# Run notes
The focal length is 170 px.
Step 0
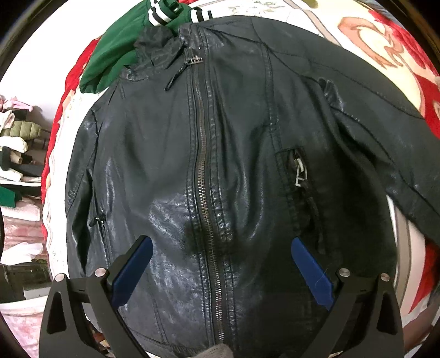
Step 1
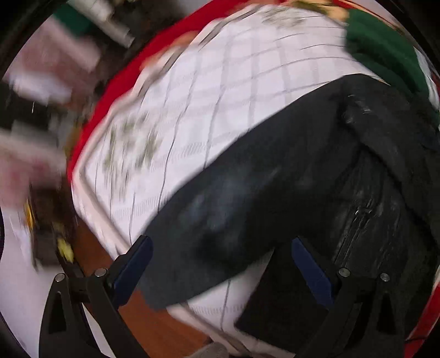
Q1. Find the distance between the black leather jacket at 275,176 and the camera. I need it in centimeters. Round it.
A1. 18 centimetres

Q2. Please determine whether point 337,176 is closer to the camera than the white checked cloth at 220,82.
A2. yep

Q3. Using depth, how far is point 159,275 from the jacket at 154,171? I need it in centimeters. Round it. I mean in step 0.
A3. 13 centimetres

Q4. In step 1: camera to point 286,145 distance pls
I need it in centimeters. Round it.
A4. 18 centimetres

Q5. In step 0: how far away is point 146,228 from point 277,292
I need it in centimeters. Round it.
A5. 17 centimetres

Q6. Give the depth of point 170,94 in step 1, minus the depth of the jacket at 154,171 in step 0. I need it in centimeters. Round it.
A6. 6 centimetres

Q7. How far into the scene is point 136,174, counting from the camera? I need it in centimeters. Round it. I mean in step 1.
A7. 23 centimetres

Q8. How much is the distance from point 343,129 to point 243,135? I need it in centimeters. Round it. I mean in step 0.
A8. 11 centimetres

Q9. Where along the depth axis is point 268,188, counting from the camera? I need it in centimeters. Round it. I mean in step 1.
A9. 18 centimetres

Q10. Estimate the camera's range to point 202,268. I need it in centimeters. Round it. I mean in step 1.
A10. 18 centimetres

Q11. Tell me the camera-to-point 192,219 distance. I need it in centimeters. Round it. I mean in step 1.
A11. 20 centimetres

